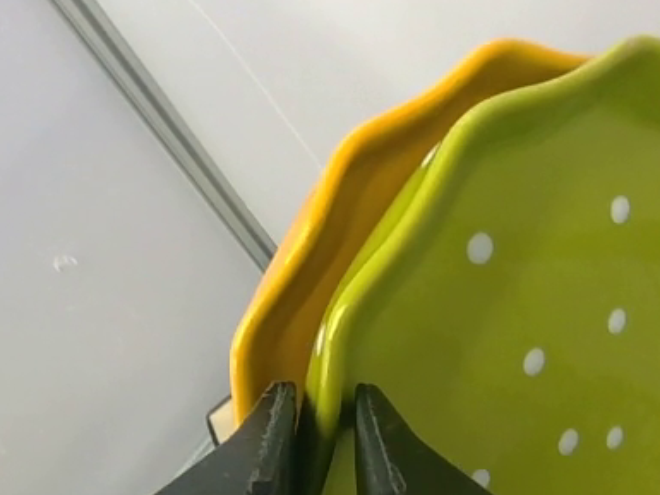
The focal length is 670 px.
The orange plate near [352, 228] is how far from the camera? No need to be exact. Approx. 15 cm
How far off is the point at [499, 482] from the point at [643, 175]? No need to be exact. Approx. 9 cm
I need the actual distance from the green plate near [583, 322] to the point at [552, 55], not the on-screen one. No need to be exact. Approx. 7 cm
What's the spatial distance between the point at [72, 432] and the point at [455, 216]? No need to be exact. Approx. 74 cm
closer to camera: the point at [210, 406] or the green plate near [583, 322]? The green plate near [583, 322]
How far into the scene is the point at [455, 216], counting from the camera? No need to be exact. Approx. 16 cm
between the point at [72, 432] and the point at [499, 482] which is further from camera The point at [72, 432]
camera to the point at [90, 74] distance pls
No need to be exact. Approx. 72 cm
